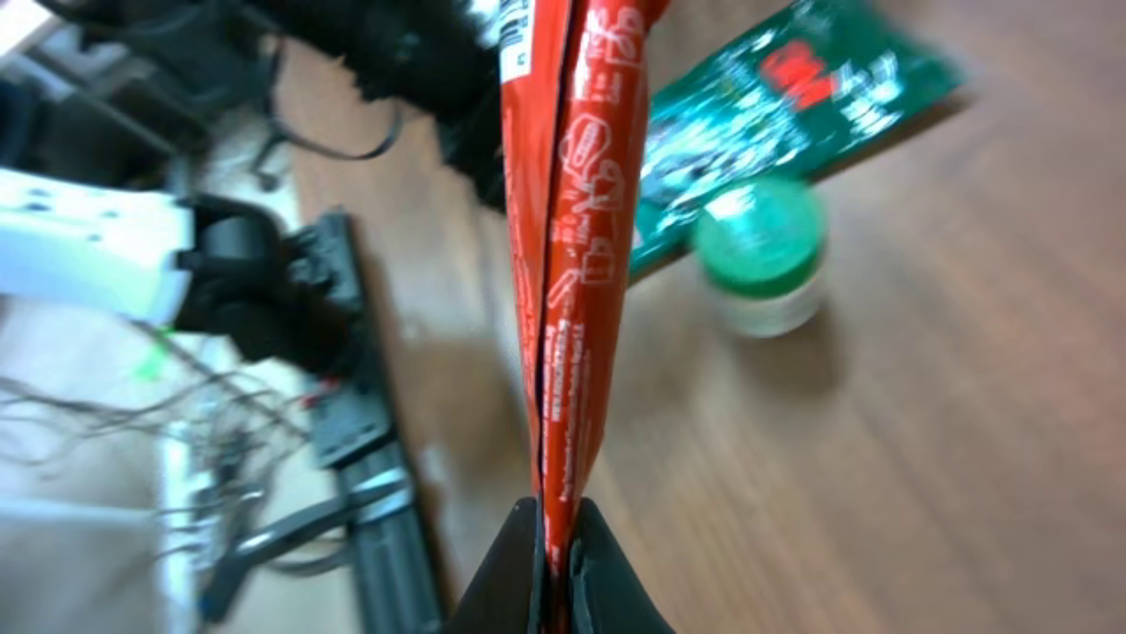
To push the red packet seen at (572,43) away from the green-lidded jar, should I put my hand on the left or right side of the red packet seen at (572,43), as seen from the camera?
Right
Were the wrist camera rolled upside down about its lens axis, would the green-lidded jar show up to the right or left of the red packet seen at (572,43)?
Left
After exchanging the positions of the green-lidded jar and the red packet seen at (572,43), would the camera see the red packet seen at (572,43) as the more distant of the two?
Yes
